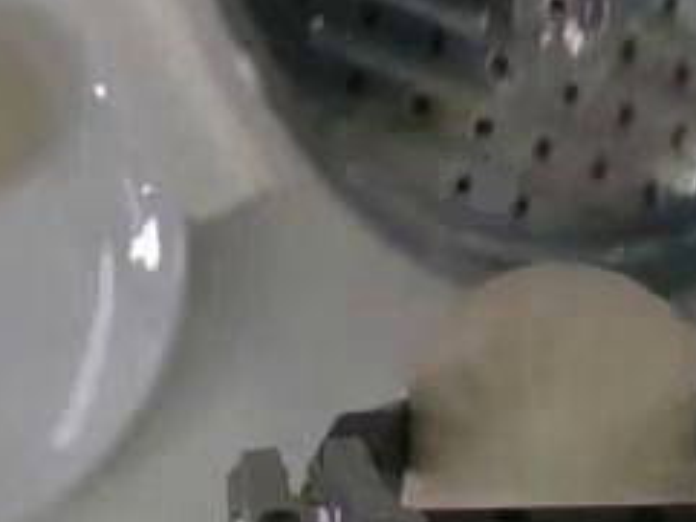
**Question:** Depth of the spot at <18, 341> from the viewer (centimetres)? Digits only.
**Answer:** 49.2

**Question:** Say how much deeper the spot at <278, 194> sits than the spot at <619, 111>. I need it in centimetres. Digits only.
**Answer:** 14.3

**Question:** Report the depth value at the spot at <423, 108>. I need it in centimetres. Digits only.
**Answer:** 35.2

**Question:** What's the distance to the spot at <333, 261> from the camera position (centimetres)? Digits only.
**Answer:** 50.8

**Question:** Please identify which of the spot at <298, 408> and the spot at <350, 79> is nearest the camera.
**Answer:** spot at <350, 79>

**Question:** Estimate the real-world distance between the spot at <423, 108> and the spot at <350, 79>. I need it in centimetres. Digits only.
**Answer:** 2.9

